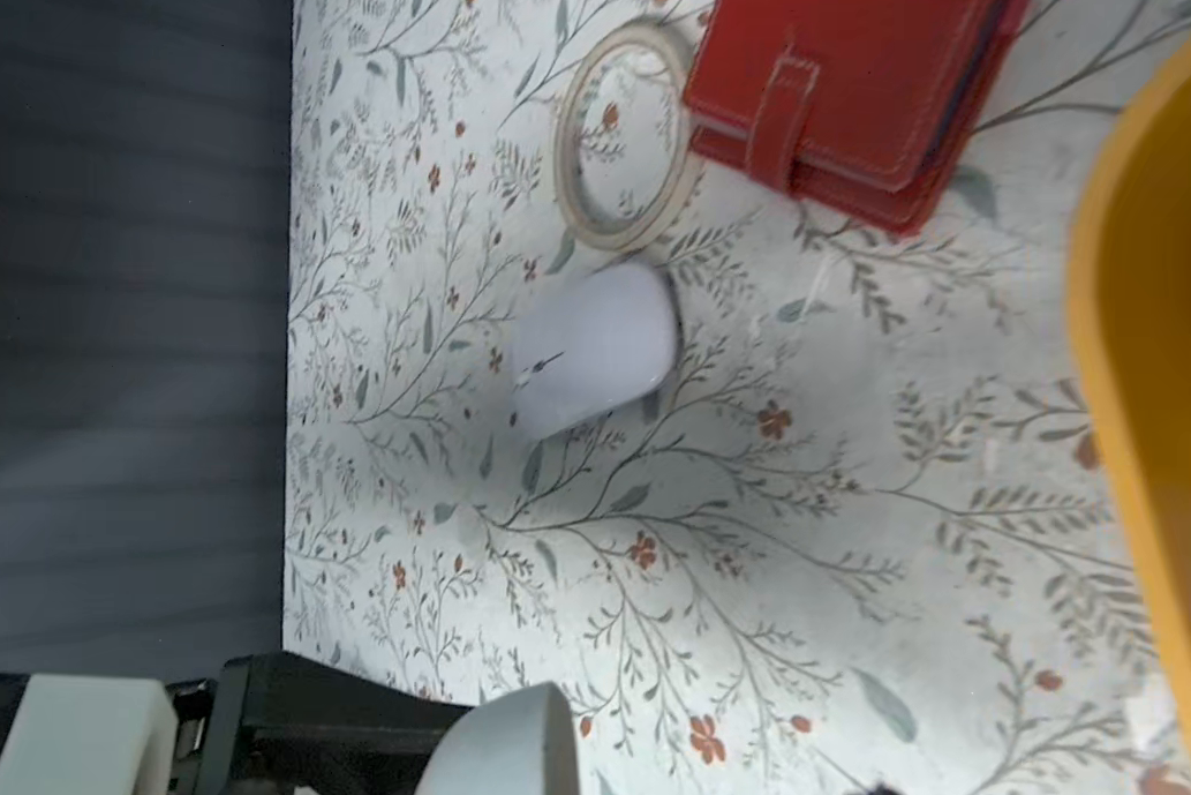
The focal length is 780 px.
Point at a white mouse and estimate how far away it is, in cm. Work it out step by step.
Location: (594, 339)
Endpoints: (564, 287), (616, 406)
Size in pixels = √((616 − 564)² + (406 − 287)²) = 130 px
Physical size ≈ 5.9 cm
Depth = focal length × physical size ÷ size in pixels = 780 × 5.9 ÷ 130 = 35.4 cm
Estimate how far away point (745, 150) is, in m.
0.281
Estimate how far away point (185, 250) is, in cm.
69.8
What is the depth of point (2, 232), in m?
0.622
